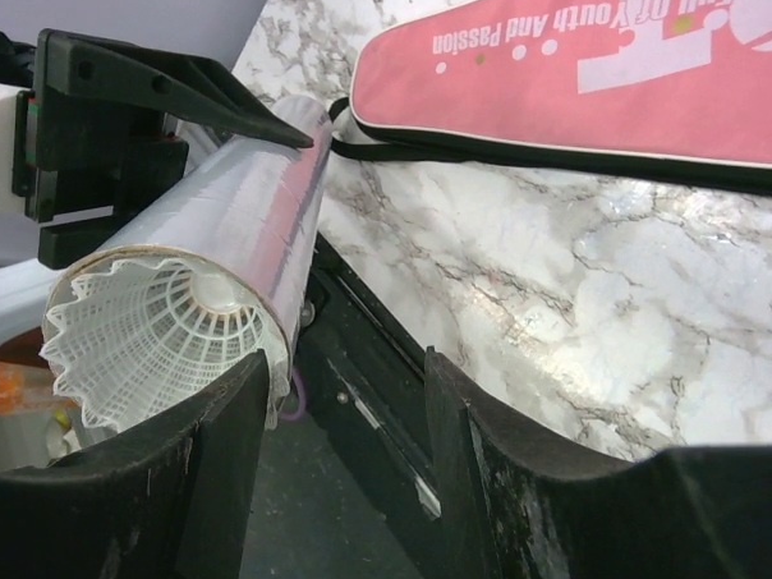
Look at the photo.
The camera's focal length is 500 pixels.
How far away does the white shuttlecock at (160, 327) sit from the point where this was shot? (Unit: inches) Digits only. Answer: 6.4
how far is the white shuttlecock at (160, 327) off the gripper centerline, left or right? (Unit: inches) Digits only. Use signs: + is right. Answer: -2.4
